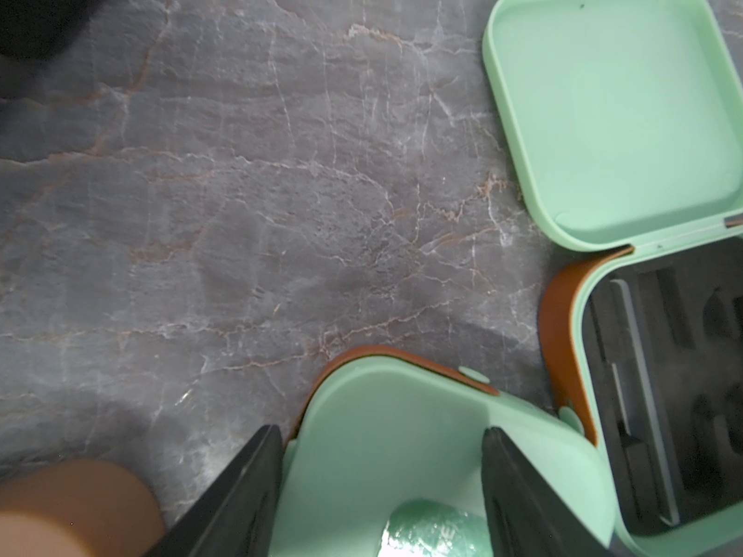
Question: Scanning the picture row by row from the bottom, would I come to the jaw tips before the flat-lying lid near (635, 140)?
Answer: Yes.

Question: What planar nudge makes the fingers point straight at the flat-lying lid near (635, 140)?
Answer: 4.1 inches right and 3.0 inches up to line up with the flat-lying lid near (635, 140).

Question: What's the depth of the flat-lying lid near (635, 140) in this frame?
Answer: About 5.0 inches.

